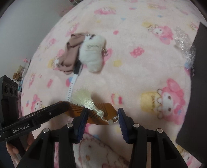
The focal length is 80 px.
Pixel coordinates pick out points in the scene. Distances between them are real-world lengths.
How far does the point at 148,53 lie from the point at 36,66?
483 mm

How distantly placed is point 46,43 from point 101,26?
393mm

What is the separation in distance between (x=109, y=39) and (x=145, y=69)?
0.400ft

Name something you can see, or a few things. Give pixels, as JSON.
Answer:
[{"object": "black container", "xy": [194, 82]}, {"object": "wooden comb", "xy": [96, 115]}]

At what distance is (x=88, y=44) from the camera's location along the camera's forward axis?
0.609 ft

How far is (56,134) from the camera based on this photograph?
5.9cm

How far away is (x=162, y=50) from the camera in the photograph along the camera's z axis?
0.140 metres

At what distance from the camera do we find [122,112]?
0.338 feet

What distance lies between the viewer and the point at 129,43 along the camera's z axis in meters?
0.175

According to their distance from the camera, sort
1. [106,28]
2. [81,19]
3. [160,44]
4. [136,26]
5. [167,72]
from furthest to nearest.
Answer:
1. [81,19]
2. [106,28]
3. [136,26]
4. [160,44]
5. [167,72]

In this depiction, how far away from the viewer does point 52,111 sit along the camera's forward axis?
4.28 inches

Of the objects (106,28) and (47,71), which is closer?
(106,28)

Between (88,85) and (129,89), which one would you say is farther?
(88,85)

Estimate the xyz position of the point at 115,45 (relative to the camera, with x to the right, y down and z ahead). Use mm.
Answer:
(29, -96, 188)

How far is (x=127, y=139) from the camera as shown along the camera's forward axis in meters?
0.061

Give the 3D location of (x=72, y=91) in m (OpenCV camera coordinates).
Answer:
(-0.082, 0.020, 0.205)

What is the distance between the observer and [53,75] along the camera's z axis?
251 millimetres

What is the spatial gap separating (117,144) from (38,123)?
138mm
